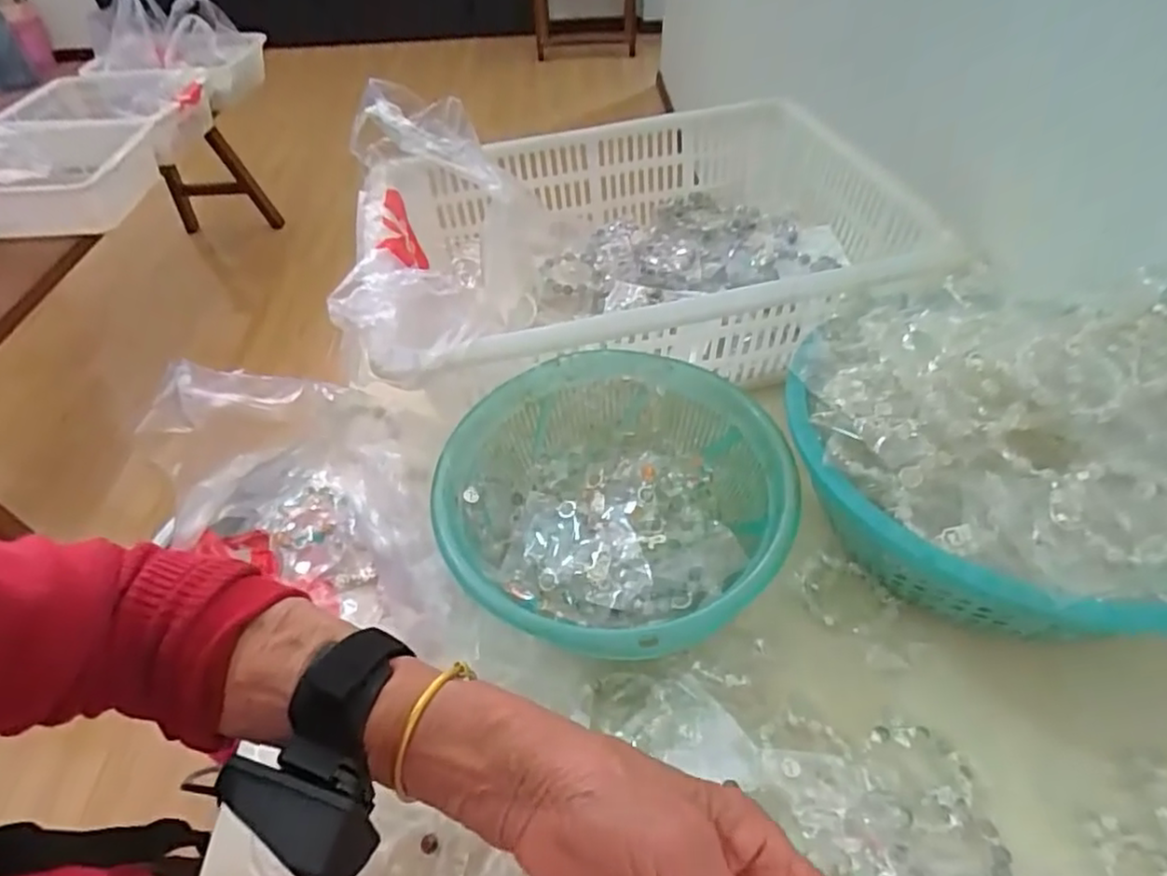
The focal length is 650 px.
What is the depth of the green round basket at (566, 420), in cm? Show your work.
Edge pixels: (430, 504), (800, 504)
Actual size ≈ 25.3 cm
Apparent size = 800 - 430 = 370 px
Depth = focal length * actual size / apparent size = 650 * 25.3 / 370 = 44.4 cm
